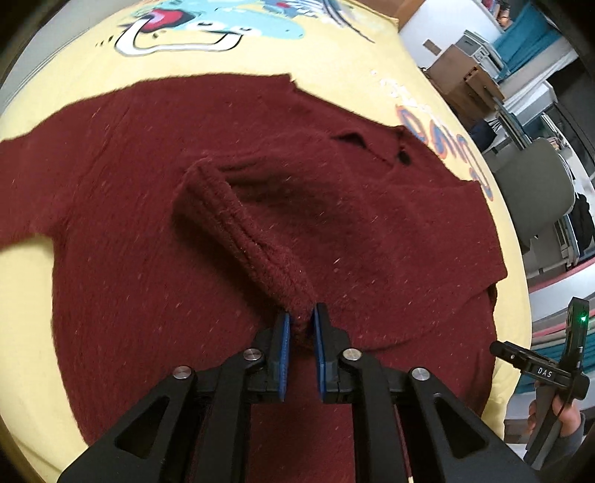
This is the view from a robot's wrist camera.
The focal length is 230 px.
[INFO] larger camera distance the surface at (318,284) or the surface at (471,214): The surface at (471,214).
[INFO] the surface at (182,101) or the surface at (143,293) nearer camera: The surface at (143,293).
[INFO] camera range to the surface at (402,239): 18 centimeters.
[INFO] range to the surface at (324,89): 27 centimeters.
